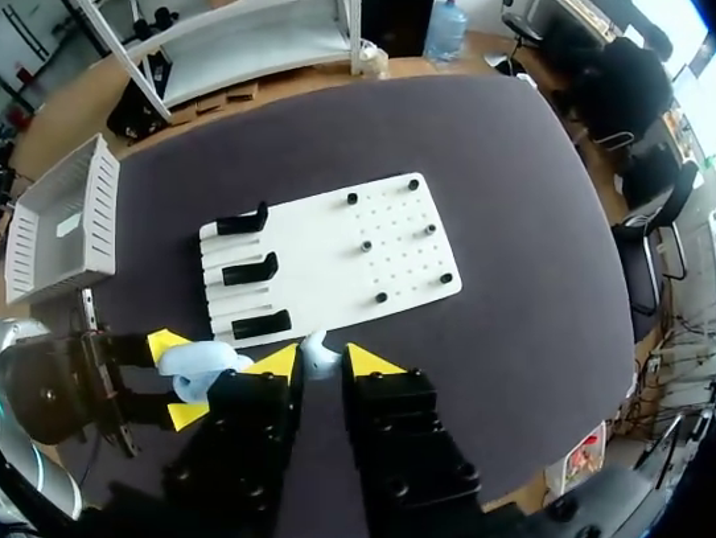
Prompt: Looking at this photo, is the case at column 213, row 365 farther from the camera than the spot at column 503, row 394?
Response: No.

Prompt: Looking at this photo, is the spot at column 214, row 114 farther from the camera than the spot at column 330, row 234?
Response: Yes.

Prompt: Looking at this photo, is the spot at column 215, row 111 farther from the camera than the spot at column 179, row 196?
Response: Yes.

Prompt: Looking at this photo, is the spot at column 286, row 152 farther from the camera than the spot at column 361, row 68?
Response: No.

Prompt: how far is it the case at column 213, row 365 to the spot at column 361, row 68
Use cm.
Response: 162.1

